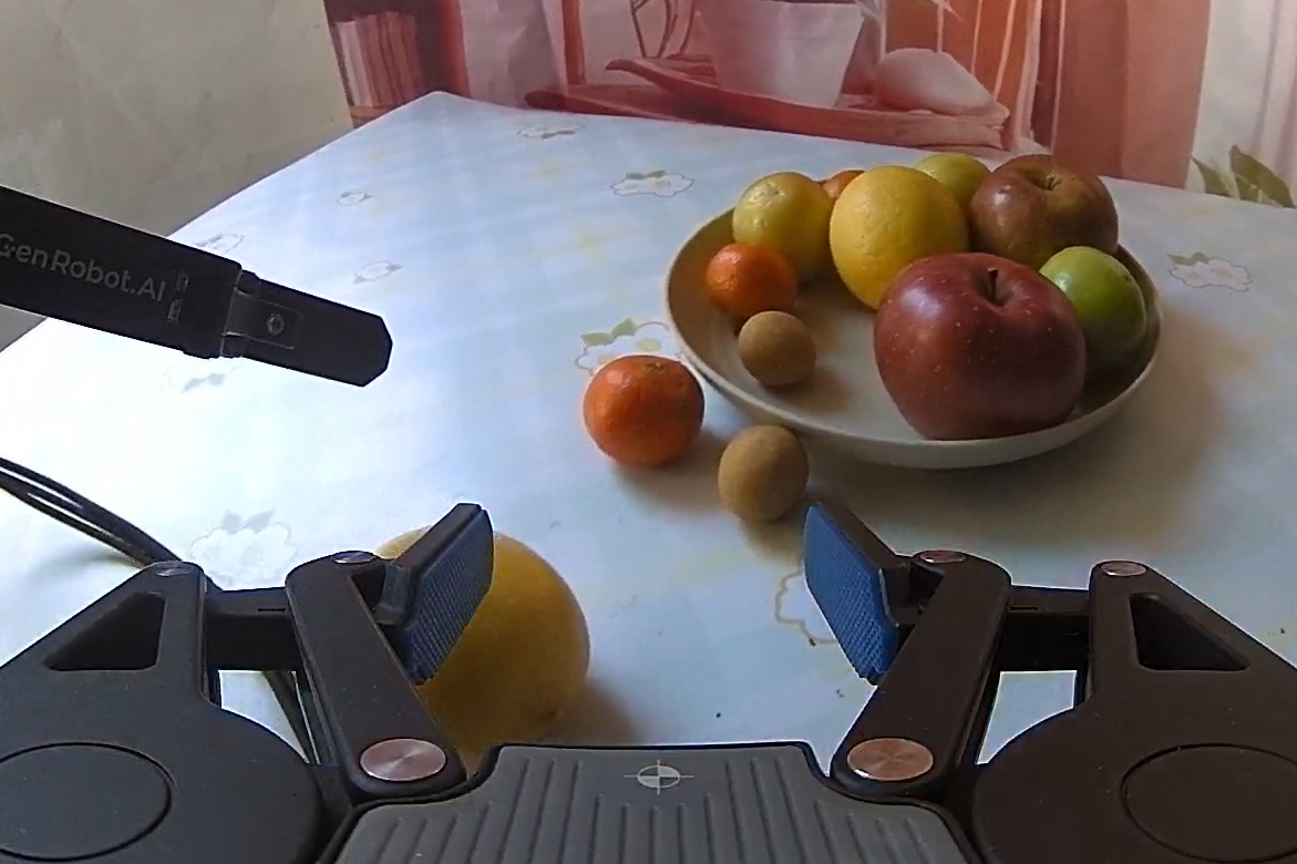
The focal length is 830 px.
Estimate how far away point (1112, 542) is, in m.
0.218
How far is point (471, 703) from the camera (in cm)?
15.4
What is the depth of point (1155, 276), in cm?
33.8
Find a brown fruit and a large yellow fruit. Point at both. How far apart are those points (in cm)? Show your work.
Brown fruit: at (762, 472), depth ≈ 23.7 cm
Large yellow fruit: at (527, 641), depth ≈ 16.9 cm
Offset in the image plane ≈ 6.4 cm
Depth offset = 23.7 - 16.9 = 6.8 cm
Distance = √(offset in the image plane² + depth offset²) = √(6.4² + 6.8²) = 9.3 cm
